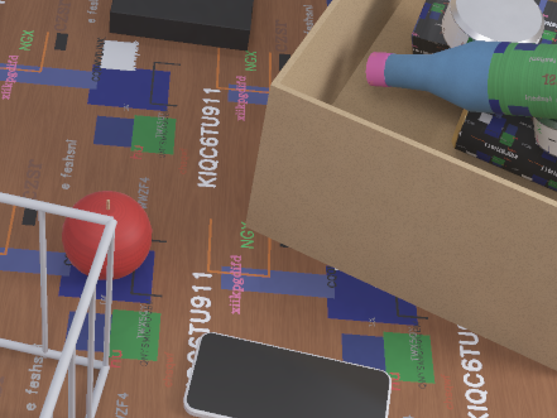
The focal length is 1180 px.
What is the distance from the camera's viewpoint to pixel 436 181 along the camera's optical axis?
87.7 centimetres

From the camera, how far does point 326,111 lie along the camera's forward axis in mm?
878

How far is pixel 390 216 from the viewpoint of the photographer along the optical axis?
0.925 m

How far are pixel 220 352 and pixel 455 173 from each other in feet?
0.749

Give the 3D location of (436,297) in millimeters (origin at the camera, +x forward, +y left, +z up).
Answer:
(966, -128, -72)

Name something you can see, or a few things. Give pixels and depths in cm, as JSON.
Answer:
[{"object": "phone", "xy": [289, 393], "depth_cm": 90.3}, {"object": "can", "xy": [491, 14], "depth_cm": 103.5}]

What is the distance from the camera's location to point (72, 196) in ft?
3.311

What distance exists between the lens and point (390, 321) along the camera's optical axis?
0.970 m

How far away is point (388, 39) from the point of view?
1.192 m

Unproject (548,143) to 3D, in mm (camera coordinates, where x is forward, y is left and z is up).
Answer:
(985, -223, 54)

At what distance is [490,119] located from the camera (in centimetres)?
104.5

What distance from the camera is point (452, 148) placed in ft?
3.623
